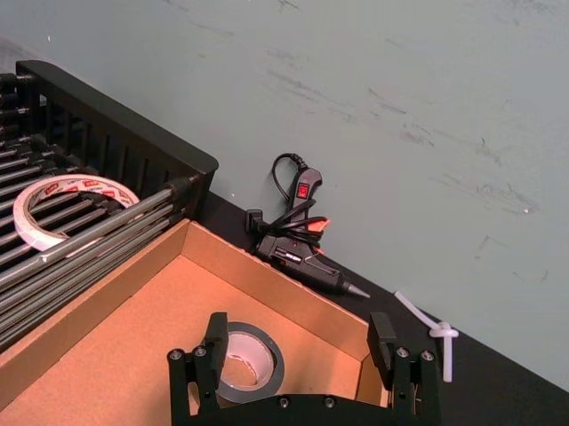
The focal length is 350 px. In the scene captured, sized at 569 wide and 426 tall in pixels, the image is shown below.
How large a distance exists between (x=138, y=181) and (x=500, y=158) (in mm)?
322

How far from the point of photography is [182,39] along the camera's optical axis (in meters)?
0.362

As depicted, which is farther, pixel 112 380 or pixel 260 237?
pixel 260 237

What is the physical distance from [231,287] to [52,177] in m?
0.183

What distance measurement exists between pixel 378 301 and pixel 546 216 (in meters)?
0.175

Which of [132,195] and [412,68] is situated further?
[132,195]

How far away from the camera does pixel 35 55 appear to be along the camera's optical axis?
442 mm

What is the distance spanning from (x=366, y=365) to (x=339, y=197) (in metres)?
0.165

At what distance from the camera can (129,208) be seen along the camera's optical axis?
234 mm

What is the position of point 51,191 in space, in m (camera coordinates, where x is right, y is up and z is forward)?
(-0.205, 0.024, 0.302)

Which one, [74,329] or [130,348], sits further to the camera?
[130,348]

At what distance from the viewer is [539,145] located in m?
0.286

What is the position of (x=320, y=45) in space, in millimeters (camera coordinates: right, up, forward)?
(30, 156, 314)

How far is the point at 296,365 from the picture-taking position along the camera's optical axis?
278mm

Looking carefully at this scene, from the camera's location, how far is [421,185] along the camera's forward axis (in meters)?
0.333

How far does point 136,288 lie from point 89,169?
0.486 ft

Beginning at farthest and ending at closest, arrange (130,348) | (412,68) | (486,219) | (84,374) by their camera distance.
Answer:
(486,219) > (412,68) > (130,348) > (84,374)

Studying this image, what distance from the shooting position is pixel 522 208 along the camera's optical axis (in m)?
0.310

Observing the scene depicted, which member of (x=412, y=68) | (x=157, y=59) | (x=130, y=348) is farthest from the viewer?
(x=157, y=59)

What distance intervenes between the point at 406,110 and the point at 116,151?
0.267 meters

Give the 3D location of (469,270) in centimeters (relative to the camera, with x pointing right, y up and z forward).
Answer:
(18.5, -5.3, 35.2)

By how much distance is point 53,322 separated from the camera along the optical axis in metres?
0.194

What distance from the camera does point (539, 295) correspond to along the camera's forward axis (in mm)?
339
